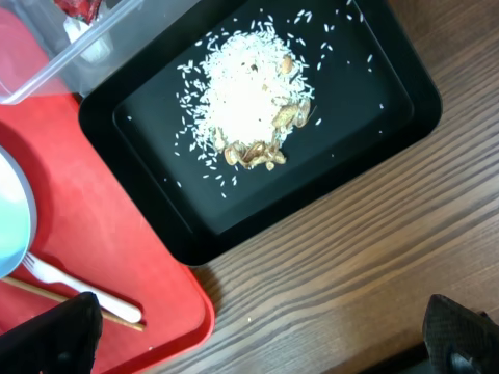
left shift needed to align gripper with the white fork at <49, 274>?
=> Yep.
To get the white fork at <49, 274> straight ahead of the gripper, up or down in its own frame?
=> Down.
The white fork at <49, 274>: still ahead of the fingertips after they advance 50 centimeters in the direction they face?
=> Nope.
